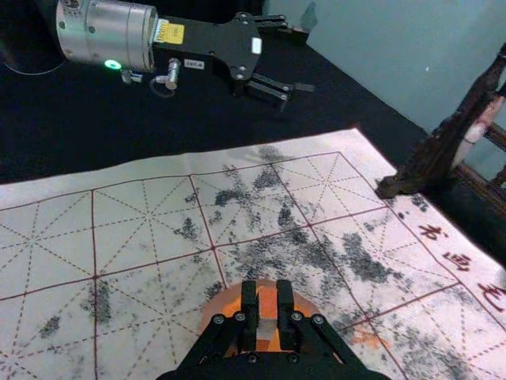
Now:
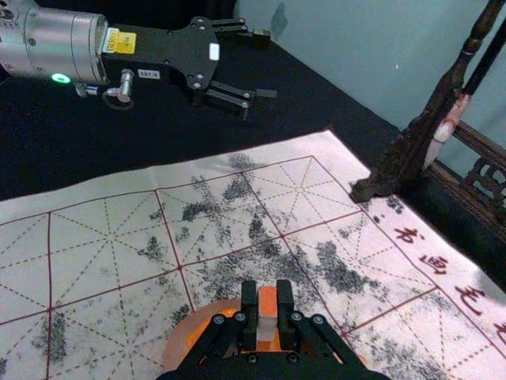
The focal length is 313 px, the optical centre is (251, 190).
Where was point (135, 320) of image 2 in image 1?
[172, 292]
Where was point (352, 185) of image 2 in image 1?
[378, 182]
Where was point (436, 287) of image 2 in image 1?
[459, 283]
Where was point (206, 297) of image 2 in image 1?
[238, 276]
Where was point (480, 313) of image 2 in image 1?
[501, 310]
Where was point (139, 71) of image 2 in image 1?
[185, 61]
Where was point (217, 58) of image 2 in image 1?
[258, 51]
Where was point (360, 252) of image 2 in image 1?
[385, 245]
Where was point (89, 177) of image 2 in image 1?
[128, 160]
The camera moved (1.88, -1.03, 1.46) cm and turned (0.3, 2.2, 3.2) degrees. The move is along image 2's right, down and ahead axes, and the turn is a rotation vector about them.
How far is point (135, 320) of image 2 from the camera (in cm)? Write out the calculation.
Match in image 1: (172, 292)
Lens distortion: small
With the camera's turn undone = (172, 292) rotated by (-0.3, -2.2, -3.2) degrees = (165, 300)
Parallax in x = 165 - 135 = 30 px
Pixels from centre = 165 - 251 = -86 px
Depth = (focal length * move right - pixels from centre * move ahead) / parallax = (313 * 1.88 - (-86) * 1.46) / 30 = (588.44 - (-125.56)) / 30 = 714 / 30 = 23.8 cm
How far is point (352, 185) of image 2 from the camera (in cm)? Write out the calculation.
Match in image 1: (378, 182)
Lens distortion: small
With the camera's turn undone = (378, 182) rotated by (-0.3, -2.2, -3.2) degrees = (364, 177)
Parallax in x = 364 - 352 = 12 px
Pixels from centre = 364 - 251 = 113 px
Depth = (focal length * move right - pixels from centre * move ahead) / parallax = (313 * 1.88 - 113 * 1.46) / 12 = (588.44 - 164.98) / 12 = 423.46 / 12 = 35.3 cm
